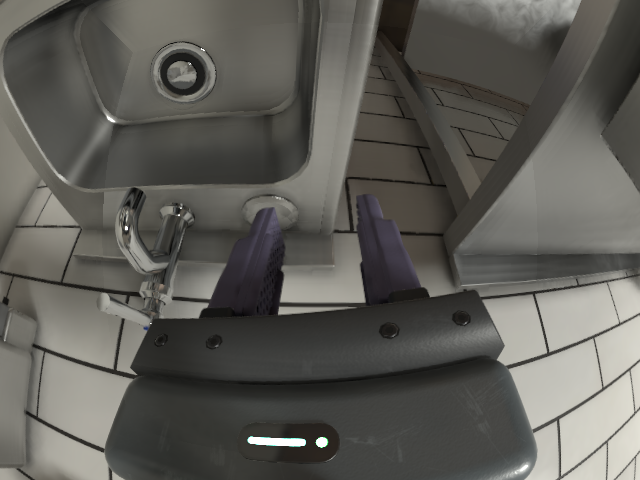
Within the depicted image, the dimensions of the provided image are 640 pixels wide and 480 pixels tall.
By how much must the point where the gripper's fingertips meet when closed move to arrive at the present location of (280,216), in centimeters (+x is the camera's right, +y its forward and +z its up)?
(-4.5, 16.1, 1.7)

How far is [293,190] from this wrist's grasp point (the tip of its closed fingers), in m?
0.145

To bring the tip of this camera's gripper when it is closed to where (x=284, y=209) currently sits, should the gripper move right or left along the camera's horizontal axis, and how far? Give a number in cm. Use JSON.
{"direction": "left", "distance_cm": 3.9}

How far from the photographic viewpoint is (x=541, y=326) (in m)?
0.325

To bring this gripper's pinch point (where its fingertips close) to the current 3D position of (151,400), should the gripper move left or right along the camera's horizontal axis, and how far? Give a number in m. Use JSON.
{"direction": "left", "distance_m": 0.039}

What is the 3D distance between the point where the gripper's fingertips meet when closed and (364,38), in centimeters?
13.3

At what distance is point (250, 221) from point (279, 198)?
0.176ft

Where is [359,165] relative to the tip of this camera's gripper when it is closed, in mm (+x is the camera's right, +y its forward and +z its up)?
(69, 309, 119)

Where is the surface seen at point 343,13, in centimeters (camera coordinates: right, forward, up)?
(1.5, 13.9, 14.9)

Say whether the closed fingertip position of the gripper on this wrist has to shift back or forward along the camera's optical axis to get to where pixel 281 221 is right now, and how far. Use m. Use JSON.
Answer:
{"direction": "forward", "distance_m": 0.169}

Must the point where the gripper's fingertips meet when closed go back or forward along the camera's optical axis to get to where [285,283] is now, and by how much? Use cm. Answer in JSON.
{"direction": "forward", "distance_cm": 18.2}

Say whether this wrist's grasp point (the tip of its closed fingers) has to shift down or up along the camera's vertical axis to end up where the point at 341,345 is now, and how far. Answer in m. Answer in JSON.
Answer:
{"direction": "down", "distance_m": 0.033}

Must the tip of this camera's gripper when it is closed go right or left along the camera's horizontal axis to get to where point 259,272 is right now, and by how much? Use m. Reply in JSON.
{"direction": "left", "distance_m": 0.022}

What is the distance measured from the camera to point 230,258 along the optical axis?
0.367ft

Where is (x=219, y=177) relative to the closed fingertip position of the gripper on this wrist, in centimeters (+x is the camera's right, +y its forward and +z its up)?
(-10.9, 13.1, 5.9)

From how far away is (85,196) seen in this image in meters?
0.269

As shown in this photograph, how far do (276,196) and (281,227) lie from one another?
5.3 centimetres

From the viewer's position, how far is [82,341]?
0.255 meters

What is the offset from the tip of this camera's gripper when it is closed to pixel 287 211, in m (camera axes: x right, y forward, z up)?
(-0.036, 0.155, 0.022)

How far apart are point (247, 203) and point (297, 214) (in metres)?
0.059
